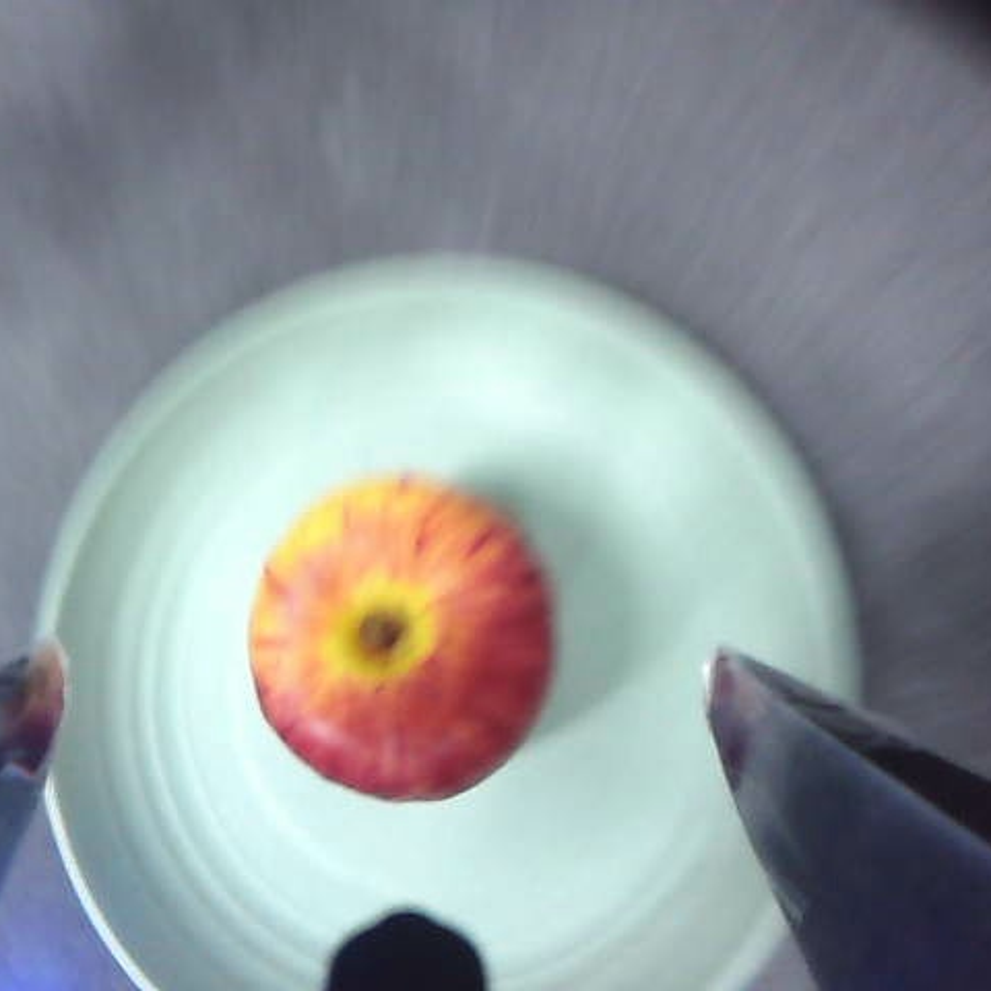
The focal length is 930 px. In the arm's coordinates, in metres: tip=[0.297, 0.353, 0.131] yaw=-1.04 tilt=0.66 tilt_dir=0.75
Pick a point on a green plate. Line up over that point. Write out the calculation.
Green plate: pixel (593, 866)
Spot straight below the gripper: (428, 692)
Gap right in the picture ≈ 0.032 m
Gap up in the picture ≈ -0.038 m
Picture right, in the arm's axes = (cos(yaw), sin(yaw)) = (cos(-1.04), sin(-1.04)) = (0.506, -0.862)
Picture up, in the arm's axes = (-sin(yaw), cos(yaw)) = (0.862, 0.506)
Move = gap right * picture right + gap up * picture up = 0.032 * (0.506, -0.862) + (-0.038) * (0.862, 0.506) = (-0.017, -0.047) m
Goal = tip + move = (0.297, 0.353) + (-0.017, -0.047) = (0.280, 0.306) m
Length of the move = sqrt((-0.017)^2 + (-0.047)^2) = 0.050 m
Lined up before the move (within 0.02 m)? 0.050 >= 0.02, so no
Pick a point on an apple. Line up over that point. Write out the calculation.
Apple: pixel (401, 610)
Spot straight below the gripper: (428, 692)
Gap right in the picture ≈ -0.005 m
Gap up in the picture ≈ 0.015 m
Picture right, in the arm's axes = (cos(yaw), sin(yaw)) = (cos(-1.04), sin(-1.04)) = (0.506, -0.862)
Picture up, in the arm's axes = (-sin(yaw), cos(yaw)) = (0.862, 0.506)
Move = gap right * picture right + gap up * picture up = -0.005 * (0.506, -0.862) + 0.015 * (0.862, 0.506) = (0.010, 0.012) m
Goal = tip + move = (0.297, 0.353) + (0.010, 0.012) = (0.307, 0.365) m
Length of the move = sqrt(0.010^2 + 0.012^2) = 0.016 m
Lined up before the move (within 0.02 m)? 0.016 < 0.02, so yes
